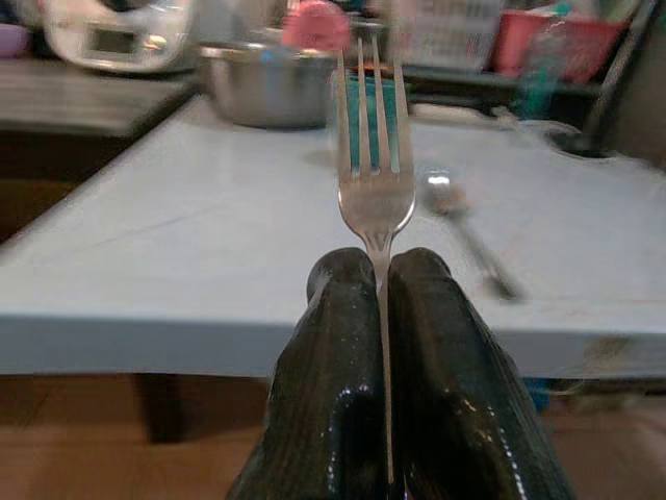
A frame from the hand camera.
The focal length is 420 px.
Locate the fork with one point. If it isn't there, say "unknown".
<376, 200>

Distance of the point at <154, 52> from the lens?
0.879 m

